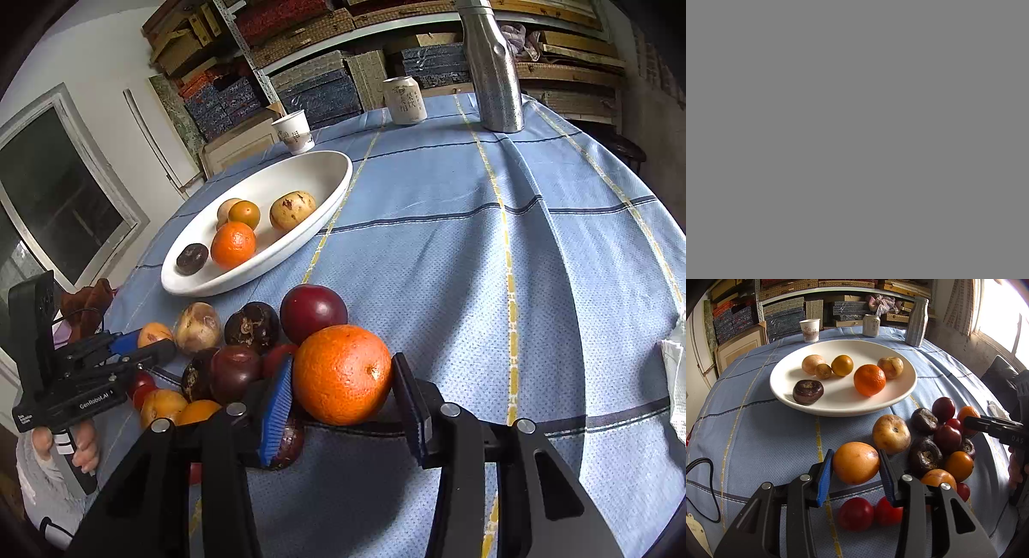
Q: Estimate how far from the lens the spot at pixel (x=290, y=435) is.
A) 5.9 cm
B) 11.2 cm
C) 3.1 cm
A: B
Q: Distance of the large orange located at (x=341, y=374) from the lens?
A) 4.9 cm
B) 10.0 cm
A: B
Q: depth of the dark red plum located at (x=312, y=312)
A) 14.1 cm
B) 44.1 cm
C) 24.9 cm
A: A
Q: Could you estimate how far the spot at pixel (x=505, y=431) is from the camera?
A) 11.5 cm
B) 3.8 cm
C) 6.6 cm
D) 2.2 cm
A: C
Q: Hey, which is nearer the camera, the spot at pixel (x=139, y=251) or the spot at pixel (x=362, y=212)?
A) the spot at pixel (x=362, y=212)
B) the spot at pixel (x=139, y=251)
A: A
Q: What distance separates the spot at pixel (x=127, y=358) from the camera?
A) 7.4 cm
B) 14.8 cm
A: B
